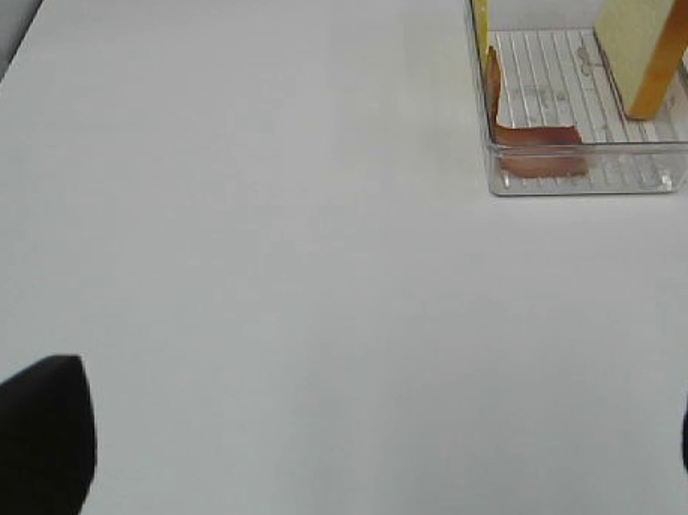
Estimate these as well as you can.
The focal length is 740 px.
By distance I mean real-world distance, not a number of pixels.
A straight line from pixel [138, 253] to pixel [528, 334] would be 0.230 m long.
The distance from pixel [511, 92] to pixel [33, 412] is 0.469 m.
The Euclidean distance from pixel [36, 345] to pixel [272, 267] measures 0.130 m.
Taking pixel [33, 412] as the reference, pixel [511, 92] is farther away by 0.417 m.
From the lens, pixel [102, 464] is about 0.371 m away.
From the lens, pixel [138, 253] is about 0.447 m away.
